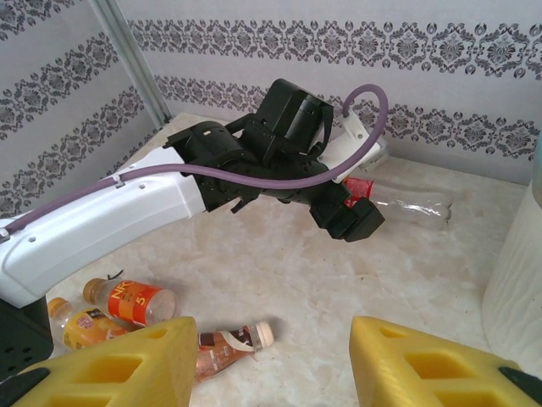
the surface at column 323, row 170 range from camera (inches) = 15.3
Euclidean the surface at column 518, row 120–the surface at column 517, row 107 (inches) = 0.9
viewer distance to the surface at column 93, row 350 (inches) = 2.8
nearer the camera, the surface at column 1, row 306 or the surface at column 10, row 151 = surface at column 1, row 306
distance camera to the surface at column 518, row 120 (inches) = 19.1
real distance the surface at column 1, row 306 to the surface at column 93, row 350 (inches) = 9.9
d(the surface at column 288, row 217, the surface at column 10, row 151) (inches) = 22.2
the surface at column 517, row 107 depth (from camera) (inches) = 18.6
